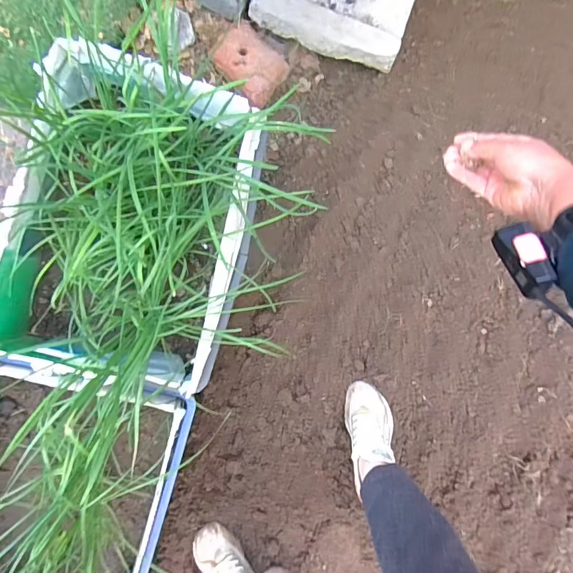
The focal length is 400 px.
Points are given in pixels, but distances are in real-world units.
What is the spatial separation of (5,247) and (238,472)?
0.659 meters

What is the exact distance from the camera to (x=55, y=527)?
0.571m

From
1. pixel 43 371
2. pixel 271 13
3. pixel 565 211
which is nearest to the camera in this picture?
pixel 565 211

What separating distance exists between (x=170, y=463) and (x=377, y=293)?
572 mm

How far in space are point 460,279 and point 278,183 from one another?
0.491 meters

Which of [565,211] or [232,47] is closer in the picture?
[565,211]

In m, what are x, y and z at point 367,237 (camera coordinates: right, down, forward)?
(0.190, -0.116, 0.938)

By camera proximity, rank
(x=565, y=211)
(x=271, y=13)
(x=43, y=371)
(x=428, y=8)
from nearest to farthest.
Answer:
(x=565, y=211), (x=43, y=371), (x=271, y=13), (x=428, y=8)

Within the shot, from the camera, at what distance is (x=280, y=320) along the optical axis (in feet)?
2.962

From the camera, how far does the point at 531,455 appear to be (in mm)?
984

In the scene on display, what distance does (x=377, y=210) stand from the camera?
0.944 m

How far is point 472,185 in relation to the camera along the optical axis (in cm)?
47.0

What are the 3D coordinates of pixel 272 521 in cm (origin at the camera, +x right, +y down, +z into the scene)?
(-3.3, 54.2, 92.0)

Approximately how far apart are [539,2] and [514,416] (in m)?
1.028

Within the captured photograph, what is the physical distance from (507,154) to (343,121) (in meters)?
0.578

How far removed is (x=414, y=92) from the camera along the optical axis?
3.073 ft

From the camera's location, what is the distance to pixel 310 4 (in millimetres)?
845

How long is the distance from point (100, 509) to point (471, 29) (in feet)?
4.264

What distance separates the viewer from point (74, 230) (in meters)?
0.578

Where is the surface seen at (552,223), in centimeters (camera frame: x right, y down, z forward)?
(24.7, -5.8, 36.9)

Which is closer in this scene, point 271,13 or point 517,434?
point 271,13

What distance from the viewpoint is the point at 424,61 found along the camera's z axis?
0.946m
